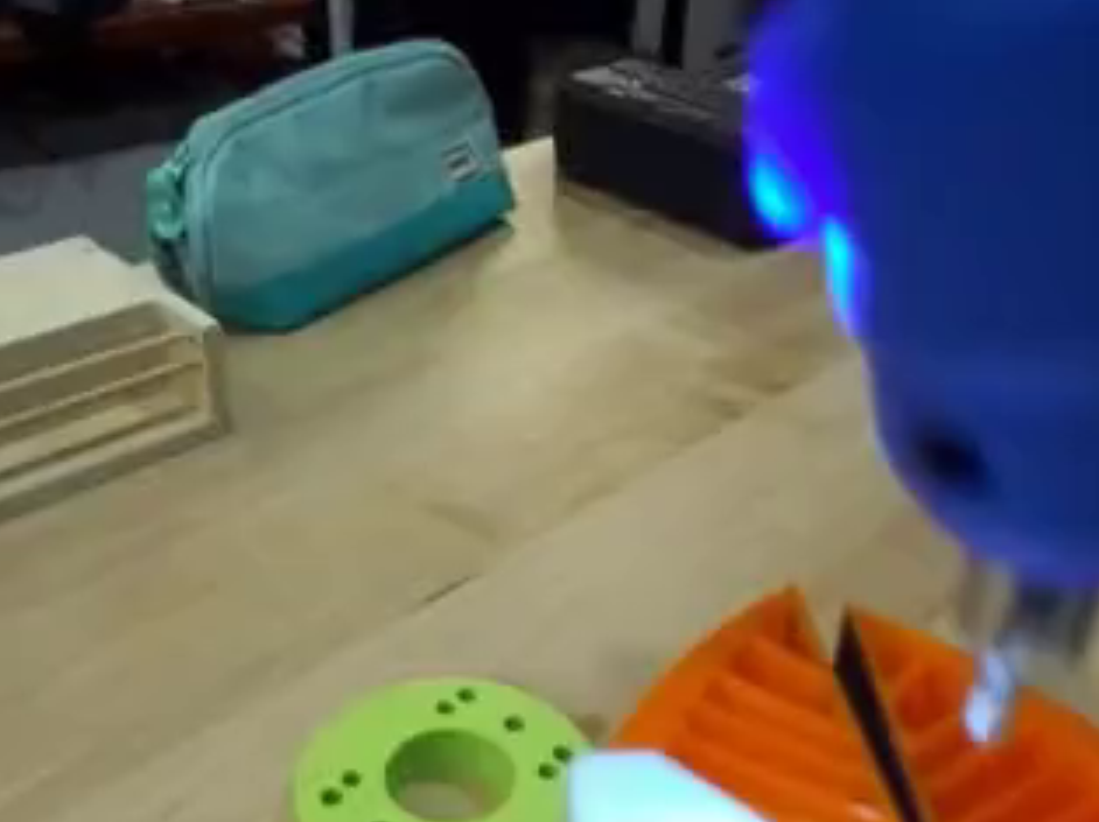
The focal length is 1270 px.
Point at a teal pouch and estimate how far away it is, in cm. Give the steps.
Position in the image: (330, 180)
Edge pixels: (274, 86), (374, 286)
Apparent size = √((374 − 274)² + (286 − 86)²) = 224 px
Actual size ≈ 10.4 cm
Depth = focal length × actual size ÷ apparent size = 1270 × 10.4 ÷ 224 = 59.0 cm
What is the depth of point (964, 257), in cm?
8.2
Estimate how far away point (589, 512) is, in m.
0.512
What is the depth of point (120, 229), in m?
1.333
